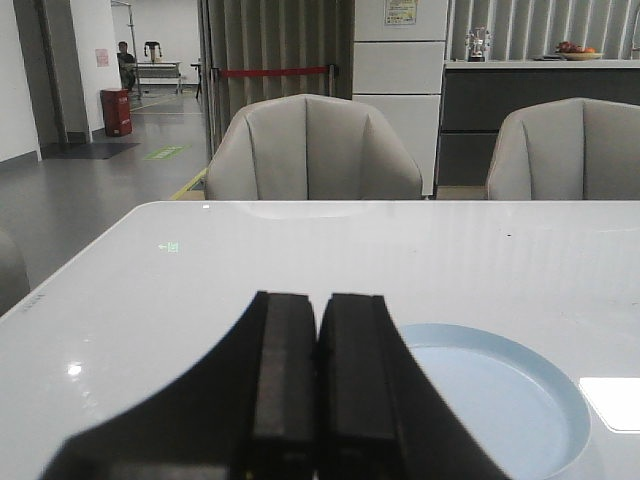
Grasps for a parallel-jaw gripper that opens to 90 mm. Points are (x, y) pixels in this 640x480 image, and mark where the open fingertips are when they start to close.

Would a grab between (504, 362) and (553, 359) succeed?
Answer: Yes

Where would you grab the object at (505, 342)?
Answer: [[513, 370], [544, 352]]

